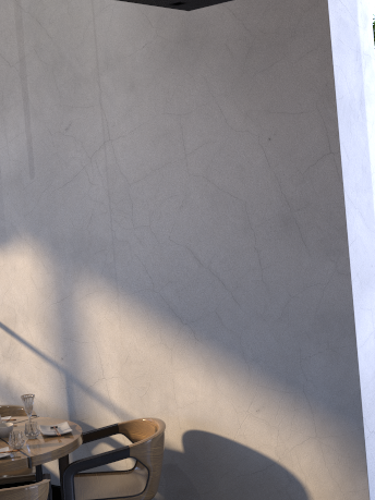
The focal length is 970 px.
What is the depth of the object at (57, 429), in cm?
556.3
